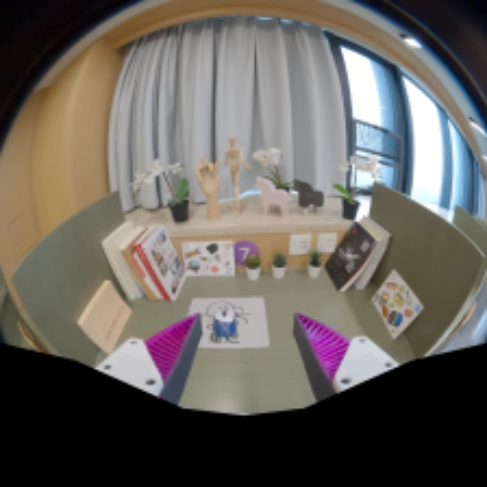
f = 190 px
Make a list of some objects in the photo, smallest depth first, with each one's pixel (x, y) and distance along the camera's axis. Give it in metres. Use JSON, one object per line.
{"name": "book", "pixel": [103, 318], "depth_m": 0.441}
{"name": "white potted orchid", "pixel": [368, 164], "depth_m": 0.543}
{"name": "book", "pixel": [127, 248], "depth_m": 0.552}
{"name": "book", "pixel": [379, 233], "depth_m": 0.558}
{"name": "white placemat", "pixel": [253, 318], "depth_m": 0.577}
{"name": "book", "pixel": [125, 277], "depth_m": 0.595}
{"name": "book", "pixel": [155, 248], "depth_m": 0.607}
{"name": "book", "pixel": [348, 259], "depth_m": 0.654}
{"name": "wooden hand model", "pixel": [207, 175], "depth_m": 0.674}
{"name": "small potted plant", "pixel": [179, 203], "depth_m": 0.712}
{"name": "white potted orchid", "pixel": [179, 205], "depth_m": 0.716}
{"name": "small potted plant", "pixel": [314, 257], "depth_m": 0.716}
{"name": "black animal figurine", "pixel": [307, 196], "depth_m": 0.722}
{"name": "small potted plant", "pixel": [253, 264], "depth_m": 0.731}
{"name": "small potted plant", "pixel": [279, 264], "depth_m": 0.732}
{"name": "pink horse figurine", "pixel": [270, 196], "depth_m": 0.740}
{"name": "white potted orchid", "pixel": [272, 157], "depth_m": 0.745}
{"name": "wooden mannequin figure", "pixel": [233, 157], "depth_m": 0.751}
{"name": "white illustrated card", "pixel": [198, 257], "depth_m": 0.760}

